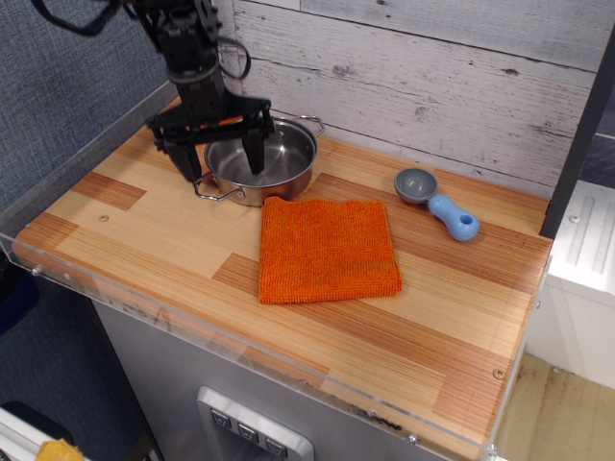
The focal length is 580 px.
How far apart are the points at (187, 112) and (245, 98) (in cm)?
5.0
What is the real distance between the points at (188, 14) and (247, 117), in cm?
9.4
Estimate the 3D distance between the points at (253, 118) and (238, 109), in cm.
1.5
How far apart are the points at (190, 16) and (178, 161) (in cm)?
12.3
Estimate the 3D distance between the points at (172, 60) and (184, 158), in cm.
9.3
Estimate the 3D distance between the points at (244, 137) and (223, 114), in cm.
2.6
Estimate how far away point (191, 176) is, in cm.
50.7
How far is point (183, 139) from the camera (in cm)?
48.4
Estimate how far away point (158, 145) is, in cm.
48.8
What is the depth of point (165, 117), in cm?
47.5
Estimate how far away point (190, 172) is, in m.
0.50
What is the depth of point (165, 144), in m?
0.48
